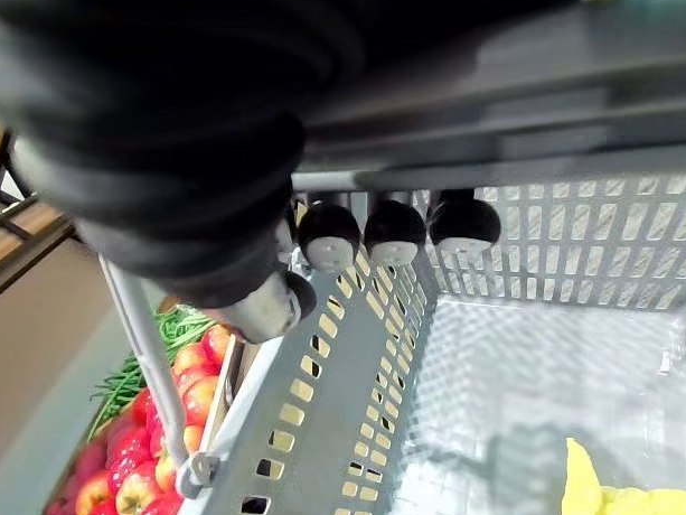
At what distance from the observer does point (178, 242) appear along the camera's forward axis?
0.06 meters

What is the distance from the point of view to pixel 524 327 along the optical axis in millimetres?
320

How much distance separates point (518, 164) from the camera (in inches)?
2.86

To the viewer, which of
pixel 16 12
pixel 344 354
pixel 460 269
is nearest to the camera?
pixel 16 12

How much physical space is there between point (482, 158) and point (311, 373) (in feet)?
0.52

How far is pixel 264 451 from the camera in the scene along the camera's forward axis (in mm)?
161

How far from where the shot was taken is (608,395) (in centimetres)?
26.8

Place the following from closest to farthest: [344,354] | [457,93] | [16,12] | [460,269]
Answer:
[16,12] → [457,93] → [344,354] → [460,269]

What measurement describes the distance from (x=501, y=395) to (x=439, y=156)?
0.28 m

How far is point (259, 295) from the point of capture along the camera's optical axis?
0.08 m

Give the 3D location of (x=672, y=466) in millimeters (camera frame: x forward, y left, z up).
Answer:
(231, -228, -145)

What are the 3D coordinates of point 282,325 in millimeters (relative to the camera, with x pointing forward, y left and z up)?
(93, 17, -19)

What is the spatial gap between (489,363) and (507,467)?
0.08 metres

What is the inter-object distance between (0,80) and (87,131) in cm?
1.1

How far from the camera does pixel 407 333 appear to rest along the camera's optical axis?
0.31m

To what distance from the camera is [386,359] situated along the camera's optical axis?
0.903ft

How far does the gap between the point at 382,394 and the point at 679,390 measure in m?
0.22

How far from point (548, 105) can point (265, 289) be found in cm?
6.5

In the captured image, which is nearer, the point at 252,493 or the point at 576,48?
the point at 576,48

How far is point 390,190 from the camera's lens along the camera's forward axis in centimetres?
8.9

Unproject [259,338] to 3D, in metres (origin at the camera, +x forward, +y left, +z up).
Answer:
(0.091, 0.023, -0.022)

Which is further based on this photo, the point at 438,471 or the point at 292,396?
the point at 438,471

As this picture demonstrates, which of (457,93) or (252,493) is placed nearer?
(457,93)
